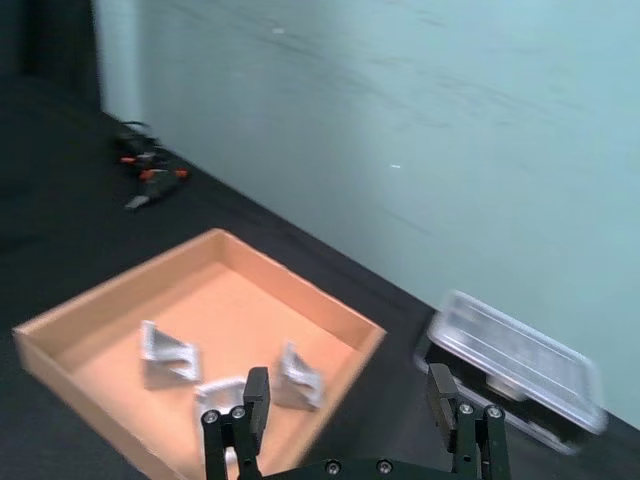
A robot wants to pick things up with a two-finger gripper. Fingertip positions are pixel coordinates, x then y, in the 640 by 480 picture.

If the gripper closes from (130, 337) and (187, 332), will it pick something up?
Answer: No

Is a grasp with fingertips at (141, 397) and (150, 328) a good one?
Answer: Yes

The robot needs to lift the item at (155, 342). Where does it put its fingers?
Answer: [[119, 359], [199, 356]]

